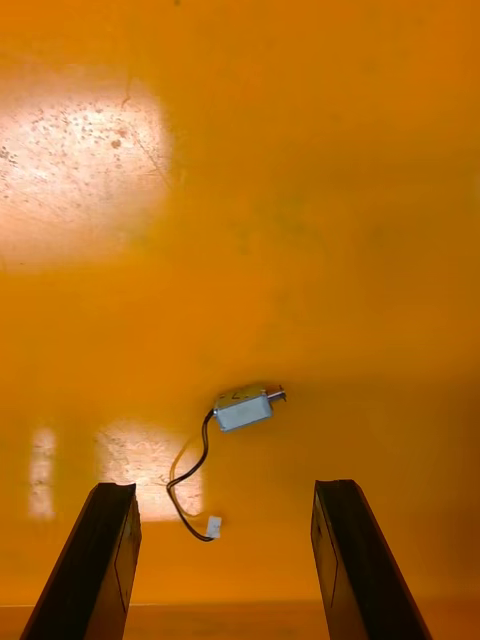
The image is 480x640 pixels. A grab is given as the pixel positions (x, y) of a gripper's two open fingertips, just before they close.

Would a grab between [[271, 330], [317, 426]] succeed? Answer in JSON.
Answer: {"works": false, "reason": "slips"}

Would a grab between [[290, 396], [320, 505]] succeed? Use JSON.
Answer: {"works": false, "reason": "misses"}

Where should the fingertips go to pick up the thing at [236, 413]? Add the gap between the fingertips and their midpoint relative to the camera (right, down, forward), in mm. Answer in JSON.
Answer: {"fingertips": [[232, 364], [266, 434]], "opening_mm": 34, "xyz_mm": [8, 36, 157]}

